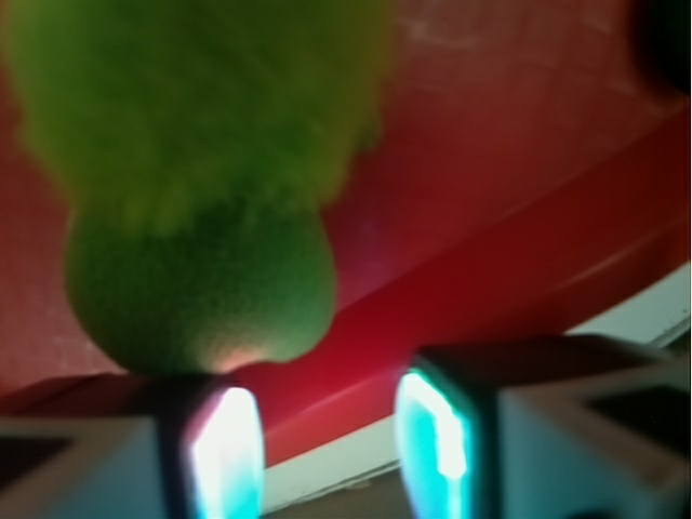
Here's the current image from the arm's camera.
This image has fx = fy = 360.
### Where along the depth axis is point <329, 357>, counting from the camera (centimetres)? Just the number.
7.8

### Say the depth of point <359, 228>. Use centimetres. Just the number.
7.3

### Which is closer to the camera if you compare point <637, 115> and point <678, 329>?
point <637, 115>

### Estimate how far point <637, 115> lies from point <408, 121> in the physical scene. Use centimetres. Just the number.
4.4

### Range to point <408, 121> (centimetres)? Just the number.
6.4

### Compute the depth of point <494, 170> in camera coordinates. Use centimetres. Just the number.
6.7

